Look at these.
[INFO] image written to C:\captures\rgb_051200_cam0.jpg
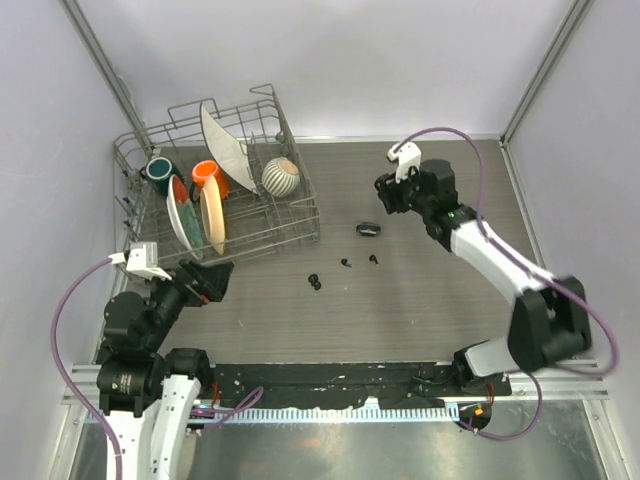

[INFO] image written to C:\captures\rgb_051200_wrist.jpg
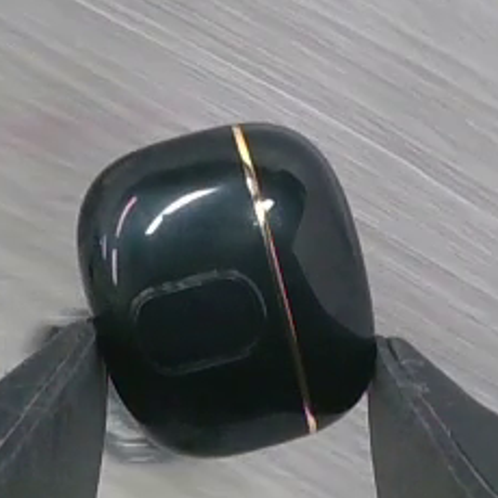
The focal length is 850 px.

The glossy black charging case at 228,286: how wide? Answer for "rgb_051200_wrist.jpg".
43 mm

